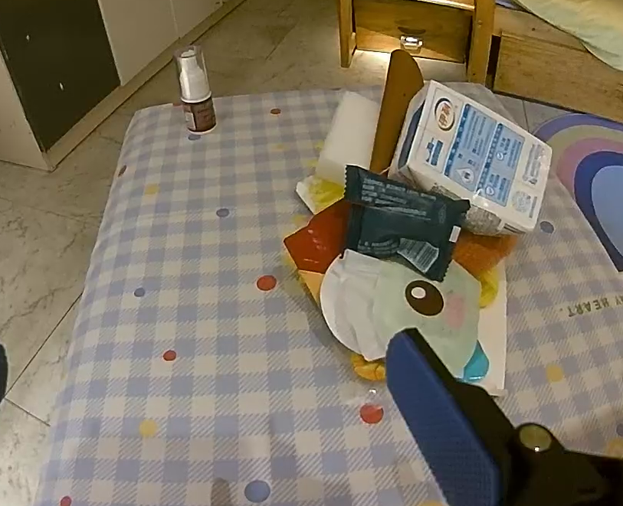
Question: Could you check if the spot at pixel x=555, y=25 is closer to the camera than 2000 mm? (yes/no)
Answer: yes

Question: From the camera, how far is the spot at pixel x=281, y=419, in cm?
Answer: It's 28.5 cm away.

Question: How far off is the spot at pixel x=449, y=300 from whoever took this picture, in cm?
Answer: Its depth is about 29.8 cm.

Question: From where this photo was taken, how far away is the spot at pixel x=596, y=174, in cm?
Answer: About 112.5 cm from the camera.

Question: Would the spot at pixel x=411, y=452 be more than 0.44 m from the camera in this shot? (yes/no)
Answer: no

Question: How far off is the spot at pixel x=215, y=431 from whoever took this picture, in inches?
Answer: The spot at pixel x=215, y=431 sits about 10.9 in away.

